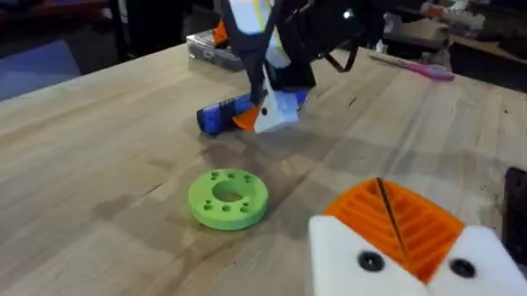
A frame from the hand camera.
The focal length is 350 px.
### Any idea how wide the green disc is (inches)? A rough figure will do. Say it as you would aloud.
Three inches.

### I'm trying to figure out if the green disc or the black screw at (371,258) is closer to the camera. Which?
The black screw.

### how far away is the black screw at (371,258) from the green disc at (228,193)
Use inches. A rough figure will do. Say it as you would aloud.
Thirteen inches.

